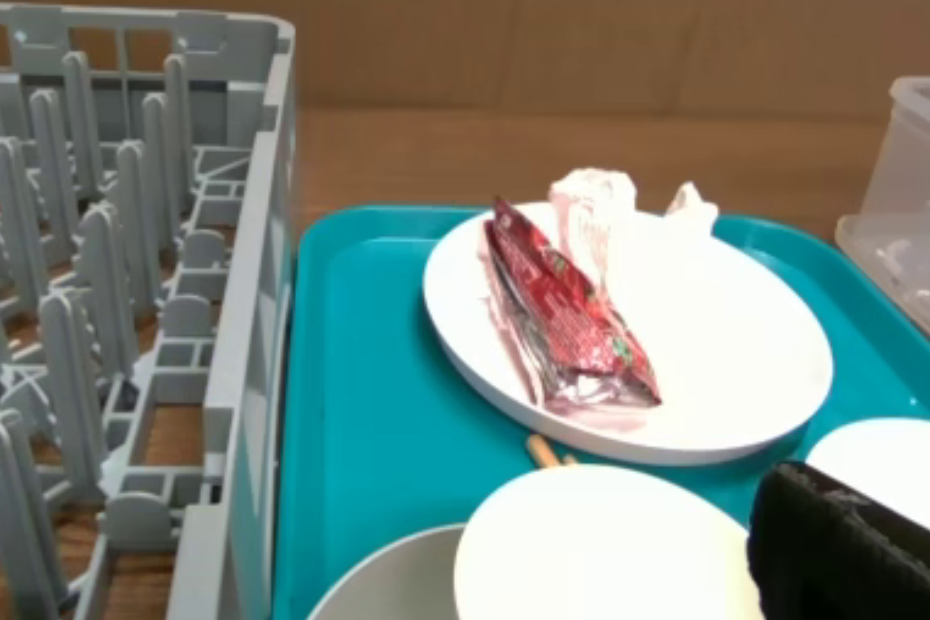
Relative to the gripper, how far over to the left or right is the plate @ column 723, row 323, in cm? Digits only. Use signs: + is right.
+17.6

Suppose you drive the end effector forward by 10 cm. Would you still come up short of the plate @ column 723, row 323? (yes/no)
Yes.

